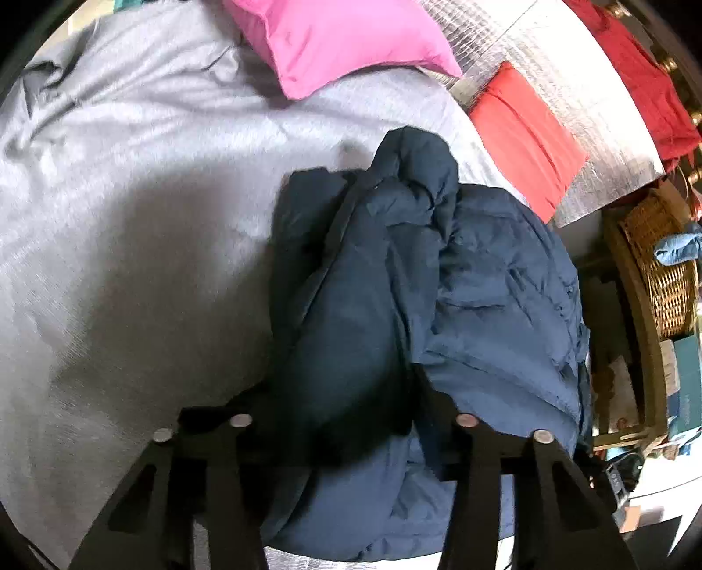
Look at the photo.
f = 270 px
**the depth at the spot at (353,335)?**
10.5cm

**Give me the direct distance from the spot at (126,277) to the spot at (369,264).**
13.3cm

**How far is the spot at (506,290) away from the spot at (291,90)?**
23.6cm

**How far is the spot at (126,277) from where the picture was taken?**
11.0cm

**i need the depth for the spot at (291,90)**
17.5cm

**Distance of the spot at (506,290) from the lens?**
16.6cm

